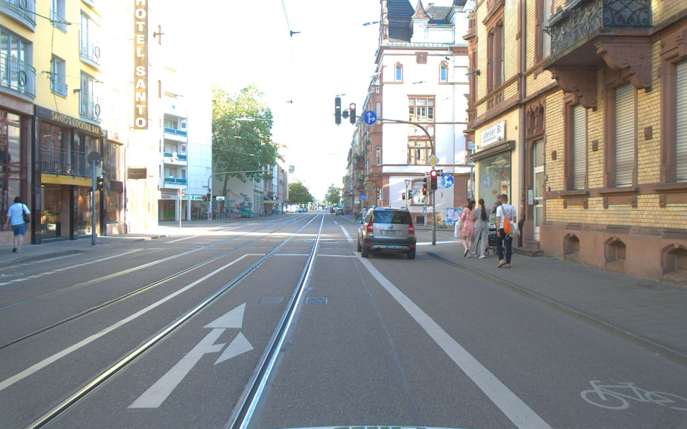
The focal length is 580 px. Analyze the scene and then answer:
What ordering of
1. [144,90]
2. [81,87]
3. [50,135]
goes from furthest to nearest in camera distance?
1. [144,90]
2. [81,87]
3. [50,135]

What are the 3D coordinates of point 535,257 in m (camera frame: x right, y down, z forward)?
(5.50, 1.16, 16.62)

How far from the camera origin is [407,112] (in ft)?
191

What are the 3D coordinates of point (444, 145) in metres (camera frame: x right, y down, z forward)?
(10.12, -6.63, 58.31)

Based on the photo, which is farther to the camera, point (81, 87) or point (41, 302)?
point (81, 87)

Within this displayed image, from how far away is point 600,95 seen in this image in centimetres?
1343

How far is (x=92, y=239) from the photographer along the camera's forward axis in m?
24.8

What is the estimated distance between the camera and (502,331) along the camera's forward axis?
730 centimetres

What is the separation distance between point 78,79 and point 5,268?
51.1 ft

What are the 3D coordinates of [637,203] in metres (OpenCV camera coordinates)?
(5.99, -0.21, 11.78)

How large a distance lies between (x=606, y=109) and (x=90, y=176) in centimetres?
2293

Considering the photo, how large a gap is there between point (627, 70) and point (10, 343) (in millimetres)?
11220

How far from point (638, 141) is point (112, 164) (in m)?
28.2

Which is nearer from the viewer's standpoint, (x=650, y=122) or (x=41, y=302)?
(x=41, y=302)

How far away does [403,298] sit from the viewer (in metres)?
9.94

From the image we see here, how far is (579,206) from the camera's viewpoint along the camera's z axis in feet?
47.3

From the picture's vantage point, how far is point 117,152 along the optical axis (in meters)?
33.5

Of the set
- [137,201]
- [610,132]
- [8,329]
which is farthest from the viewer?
[137,201]

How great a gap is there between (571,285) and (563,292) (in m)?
1.14

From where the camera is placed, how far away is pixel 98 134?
98.6 feet

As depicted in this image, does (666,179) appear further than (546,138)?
No

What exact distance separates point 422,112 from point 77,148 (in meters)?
37.5

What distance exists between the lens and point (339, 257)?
62.1ft
